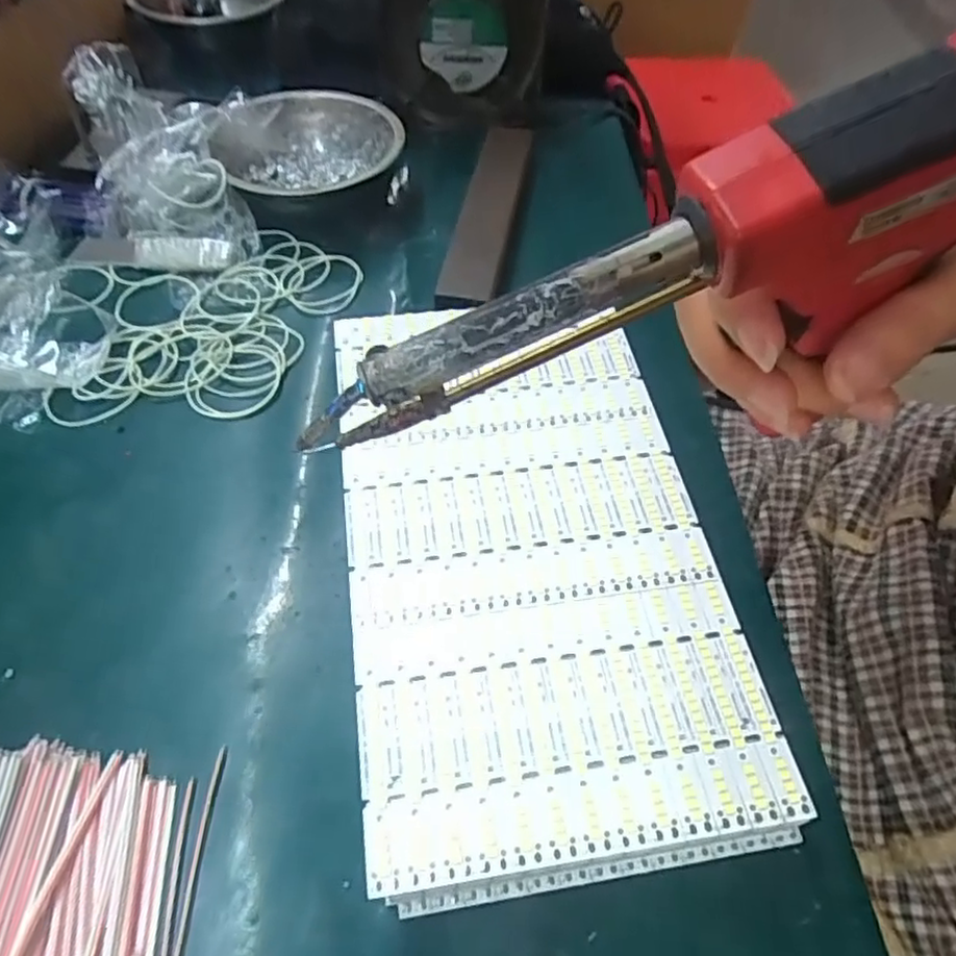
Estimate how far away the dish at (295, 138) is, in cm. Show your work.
Edge pixels: (209, 149), (405, 134)
True size: about 13.1 cm
Size in pixels = sqrt((405 - 209)^2 + (149 - 134)^2) = 197 px
Focal length: about 690 px
Distance from the camera = focal length * true size / size in pixels = 690 * 13.1 / 197 = 45.9 cm
